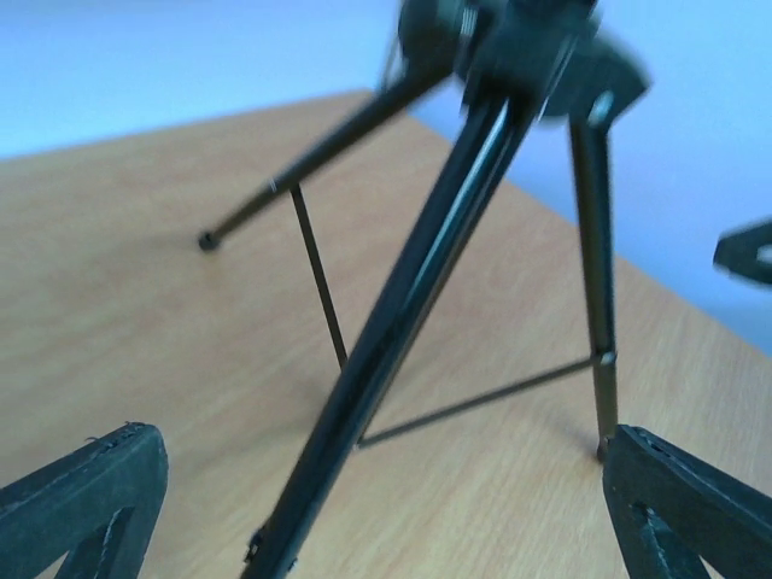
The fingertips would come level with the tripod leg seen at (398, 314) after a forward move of 2.0 in.
